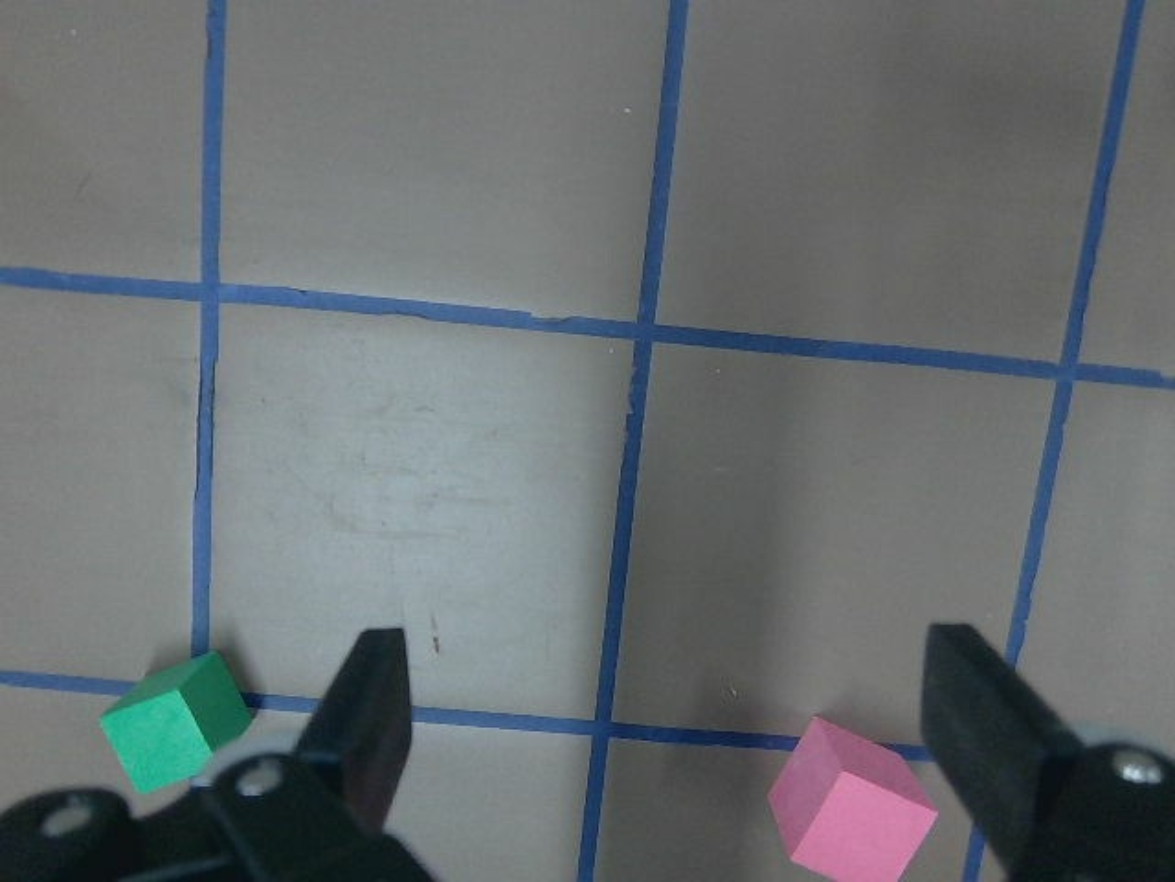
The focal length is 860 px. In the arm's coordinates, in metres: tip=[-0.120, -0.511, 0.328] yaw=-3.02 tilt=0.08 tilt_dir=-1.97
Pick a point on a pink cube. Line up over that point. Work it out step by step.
Pink cube: pixel (854, 813)
Where the gripper would land: (614, 426)
Gap right in the picture: about 0.126 m
Gap up in the picture: about -0.207 m
Picture right, in the arm's axes = (cos(yaw), sin(yaw)) = (cos(-3.02), sin(-3.02)) = (-0.993, -0.121)
Picture up, in the arm's axes = (-sin(yaw), cos(yaw)) = (0.121, -0.993)
Move = gap right * picture right + gap up * picture up = 0.126 * (-0.993, -0.121) + (-0.207) * (0.121, -0.993) = (-0.150, 0.190) m
New position = tip + move = (-0.120, -0.511) + (-0.150, 0.190) = (-0.270, -0.321) m
Length of the move = sqrt((-0.150)^2 + 0.190^2) = 0.242 m
Lined up before moving (within 0.02 m)? 0.242 >= 0.02, so no
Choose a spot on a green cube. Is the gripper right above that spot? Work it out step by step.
Green cube: pixel (166, 726)
Where the gripper would land: (614, 426)
Gap right in the picture: about -0.239 m
Gap up in the picture: about -0.150 m
Picture right, in the arm's axes = (cos(yaw), sin(yaw)) = (cos(-3.02), sin(-3.02)) = (-0.993, -0.121)
Picture up, in the arm's axes = (-sin(yaw), cos(yaw)) = (0.121, -0.993)
Move = gap right * picture right + gap up * picture up = -0.239 * (-0.993, -0.121) + (-0.150) * (0.121, -0.993) = (0.219, 0.178) m
New position = tip + move = (-0.120, -0.511) + (0.219, 0.178) = (0.099, -0.333) m
Length of the move = sqrt(0.219^2 + 0.178^2) = 0.282 m
Lined up (within 0.02 m)? 0.282 >= 0.02, so no
